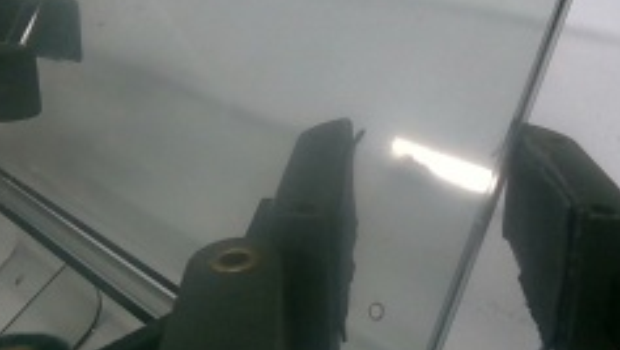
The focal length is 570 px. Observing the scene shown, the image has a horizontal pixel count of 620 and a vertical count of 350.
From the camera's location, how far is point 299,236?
74mm

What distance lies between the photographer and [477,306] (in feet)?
0.48

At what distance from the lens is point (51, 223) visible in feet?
0.53

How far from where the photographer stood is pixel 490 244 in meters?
0.16

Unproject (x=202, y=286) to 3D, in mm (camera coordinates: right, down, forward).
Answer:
(-12, 13, 70)

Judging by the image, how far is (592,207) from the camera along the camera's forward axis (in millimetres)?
68

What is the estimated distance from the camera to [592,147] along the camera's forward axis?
16.3cm

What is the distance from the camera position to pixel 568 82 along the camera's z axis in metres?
0.18

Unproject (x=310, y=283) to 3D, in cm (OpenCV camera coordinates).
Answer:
(0.0, 1.4, 7.3)

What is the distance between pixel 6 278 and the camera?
22.1cm

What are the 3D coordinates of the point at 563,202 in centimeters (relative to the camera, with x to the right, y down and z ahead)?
(3.3, 0.4, 7.1)

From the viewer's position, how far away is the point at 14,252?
22.9cm
